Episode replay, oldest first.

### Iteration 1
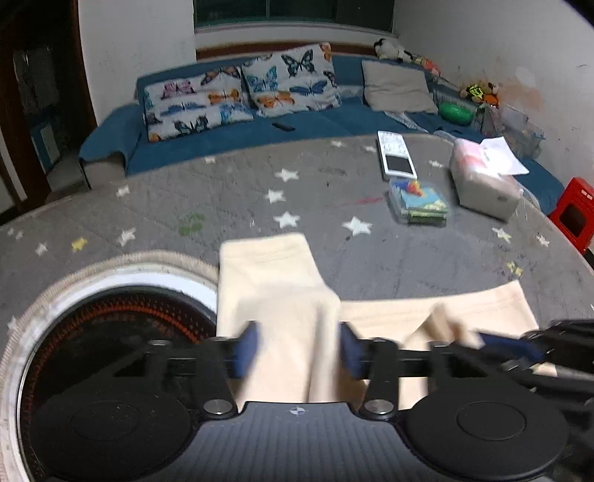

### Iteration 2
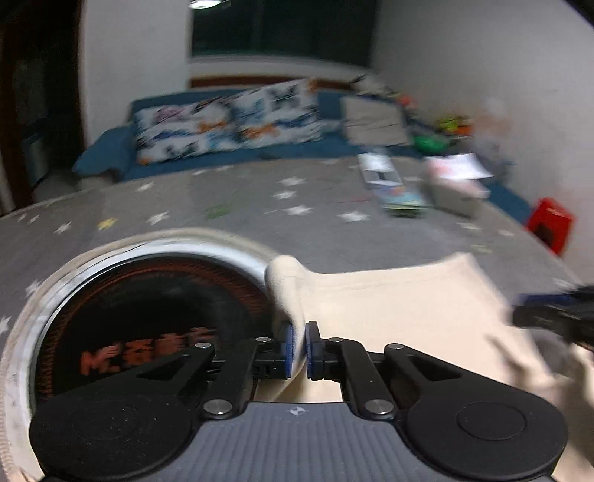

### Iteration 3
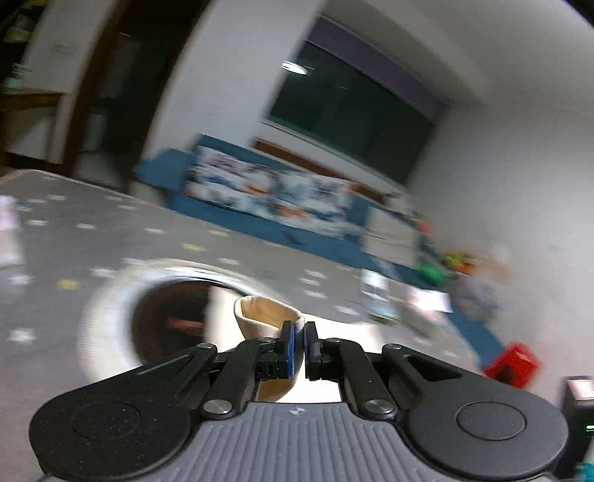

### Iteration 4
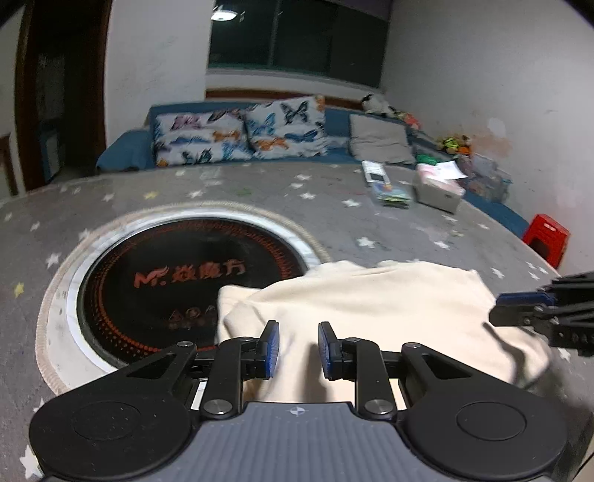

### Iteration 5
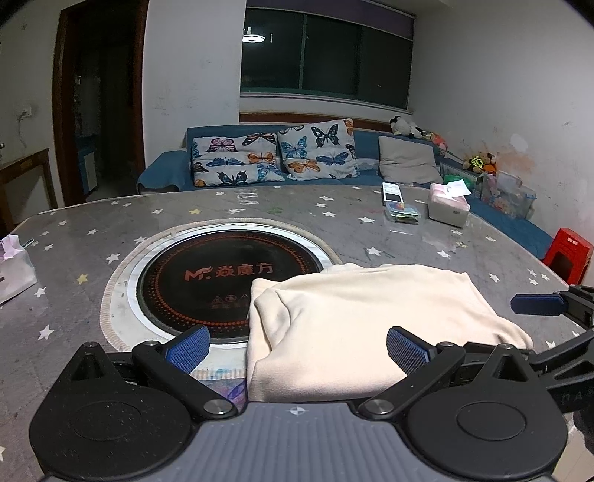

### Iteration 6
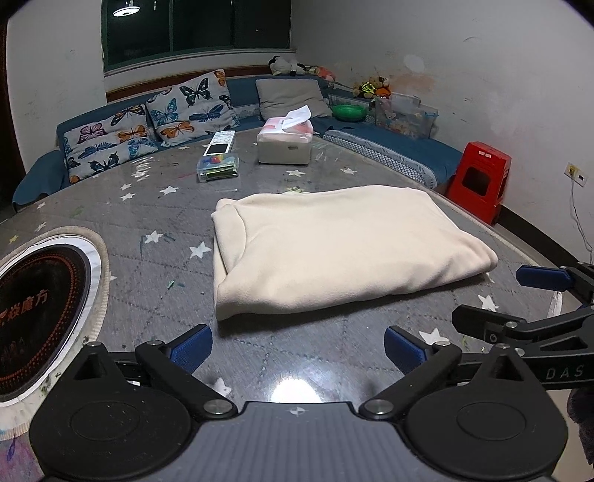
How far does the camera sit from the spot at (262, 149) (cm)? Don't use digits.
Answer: forty-two centimetres
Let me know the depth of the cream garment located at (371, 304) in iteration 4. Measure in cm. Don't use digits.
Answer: twenty-two centimetres
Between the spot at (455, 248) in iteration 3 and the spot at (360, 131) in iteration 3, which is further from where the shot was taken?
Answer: the spot at (360, 131) in iteration 3
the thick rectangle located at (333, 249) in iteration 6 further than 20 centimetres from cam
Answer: yes
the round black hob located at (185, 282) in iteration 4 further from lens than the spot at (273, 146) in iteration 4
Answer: no
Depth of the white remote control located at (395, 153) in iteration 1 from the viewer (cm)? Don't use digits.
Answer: thirty-seven centimetres
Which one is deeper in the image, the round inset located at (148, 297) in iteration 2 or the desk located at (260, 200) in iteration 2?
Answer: the desk
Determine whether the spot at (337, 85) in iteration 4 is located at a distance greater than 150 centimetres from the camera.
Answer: yes
